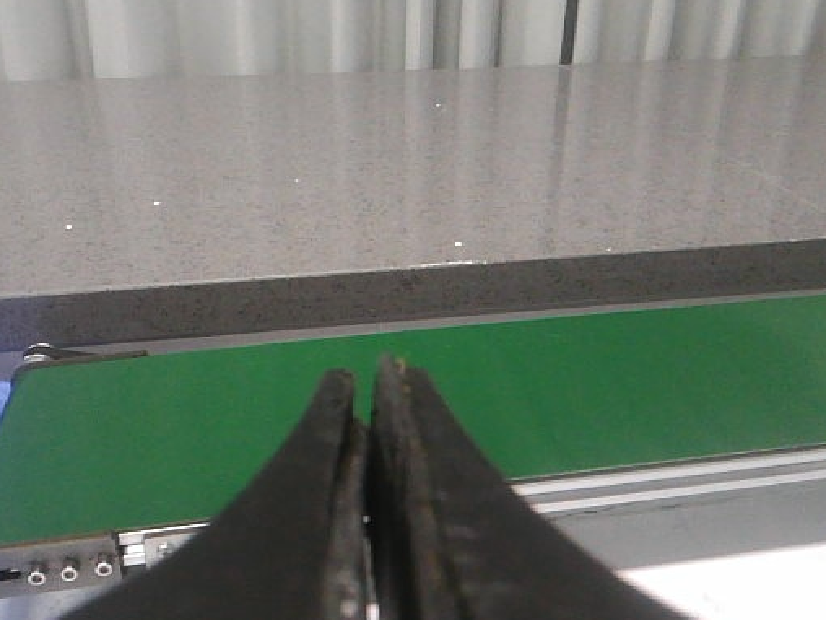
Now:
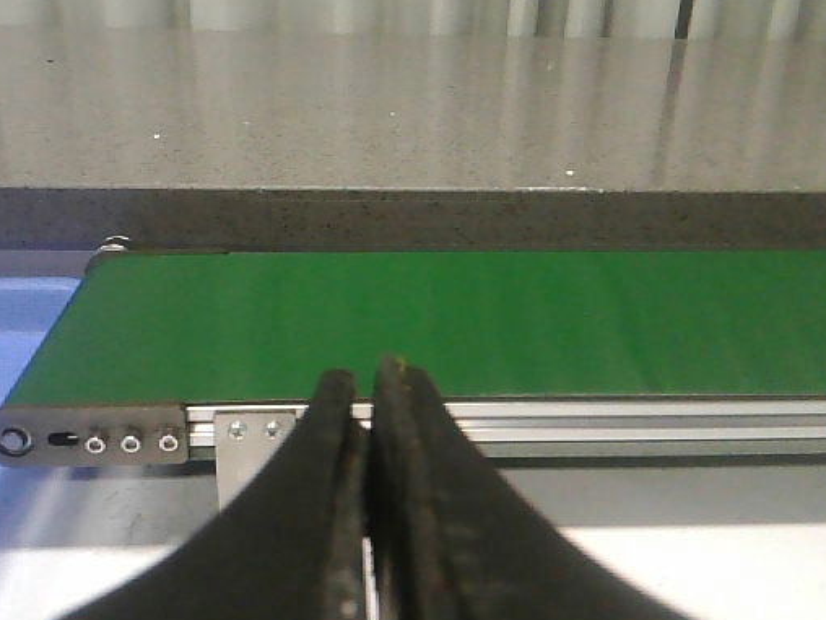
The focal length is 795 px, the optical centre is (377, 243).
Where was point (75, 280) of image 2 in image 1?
[1, 385]
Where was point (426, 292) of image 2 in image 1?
hidden
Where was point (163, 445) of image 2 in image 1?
[99, 571]
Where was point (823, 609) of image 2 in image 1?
out of view
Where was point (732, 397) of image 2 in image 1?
[592, 473]
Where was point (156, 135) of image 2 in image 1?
[68, 226]
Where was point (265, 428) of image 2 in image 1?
hidden
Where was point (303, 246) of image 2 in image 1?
[218, 333]
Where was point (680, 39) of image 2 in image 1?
[565, 66]
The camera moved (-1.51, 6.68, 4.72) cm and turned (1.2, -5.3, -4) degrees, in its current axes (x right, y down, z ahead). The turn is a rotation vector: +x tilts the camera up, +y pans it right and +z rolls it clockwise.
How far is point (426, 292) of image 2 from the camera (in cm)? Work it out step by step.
Match in image 1: hidden, so can't triangulate
Depth by eye ≈ 42.8 cm
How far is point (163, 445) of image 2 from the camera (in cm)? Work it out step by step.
Match in image 1: (99, 571)
Lens distortion: small
Without the rotation = (99, 571) rotated by (-1.2, 5.3, 4) degrees = (155, 564)
Parallax in y = 564 − 445 = 119 px
Pixels from centre = 564 − 243 = 321 px
Depth = (focal length × move down − pixels from centre × move ahead) ÷ parallax = (795 × 6.68 − 321 × 4.72) ÷ 119 = (5310.6 − 1515.12) ÷ 119 = 3795.48 ÷ 119 = 31.9 cm
